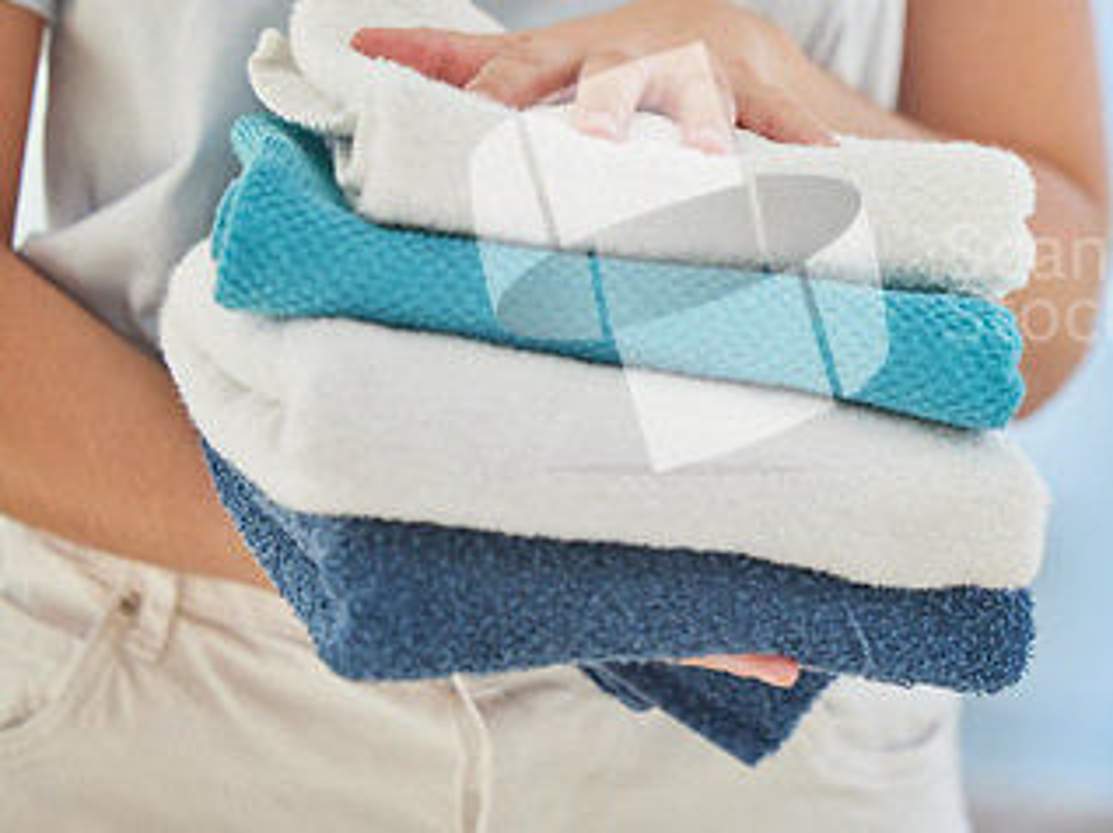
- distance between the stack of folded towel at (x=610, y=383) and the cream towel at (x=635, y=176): 3 in
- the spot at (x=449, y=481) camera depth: 30 in
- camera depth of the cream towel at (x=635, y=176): 32 in
